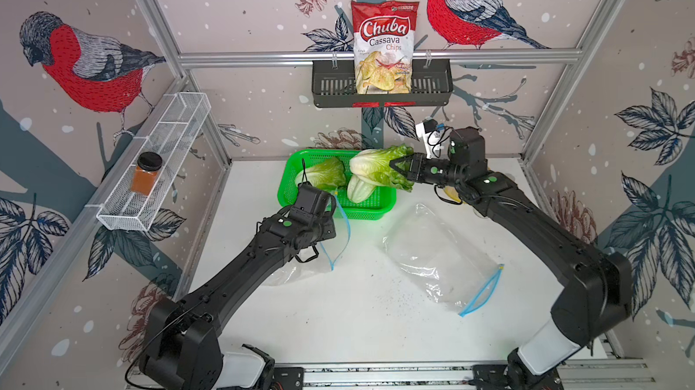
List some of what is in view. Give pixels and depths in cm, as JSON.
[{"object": "aluminium rail", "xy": [322, 384], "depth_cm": 76.1}]
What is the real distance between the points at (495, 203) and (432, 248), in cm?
39.5
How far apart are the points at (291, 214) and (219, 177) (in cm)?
73.5
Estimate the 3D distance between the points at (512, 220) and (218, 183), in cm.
106.0
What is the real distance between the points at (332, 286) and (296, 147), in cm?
58.6
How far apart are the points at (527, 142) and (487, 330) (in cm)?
74.1
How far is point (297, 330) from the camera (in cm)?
83.8
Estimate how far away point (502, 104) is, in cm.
113.7
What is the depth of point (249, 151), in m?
1.253
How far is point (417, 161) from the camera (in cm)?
69.6
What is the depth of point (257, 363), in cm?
62.9
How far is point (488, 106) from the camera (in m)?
1.148
